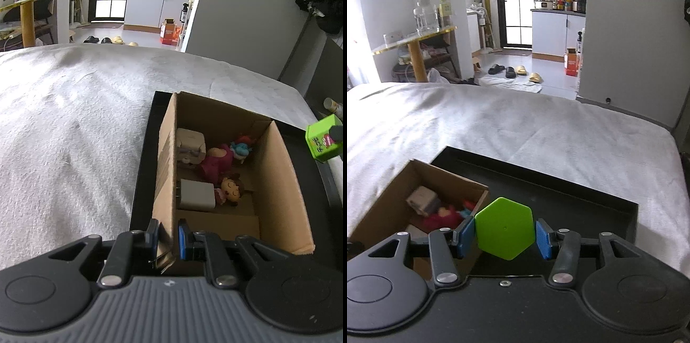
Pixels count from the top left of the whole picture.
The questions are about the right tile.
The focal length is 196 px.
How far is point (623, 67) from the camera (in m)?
1.09
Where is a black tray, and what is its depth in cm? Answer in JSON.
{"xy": [592, 200], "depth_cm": 32.9}
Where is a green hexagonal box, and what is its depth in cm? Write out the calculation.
Pixel: (503, 228)
Edges: (494, 255), (515, 201)
Apparent span = √((515 − 494)² + (255 − 201)²) = 58 px
True span ≈ 4.1 cm
Depth = focal length × true span / apparent span = 196 × 4.1 / 58 = 13.9 cm
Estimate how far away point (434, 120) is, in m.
0.58
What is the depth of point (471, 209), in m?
0.28
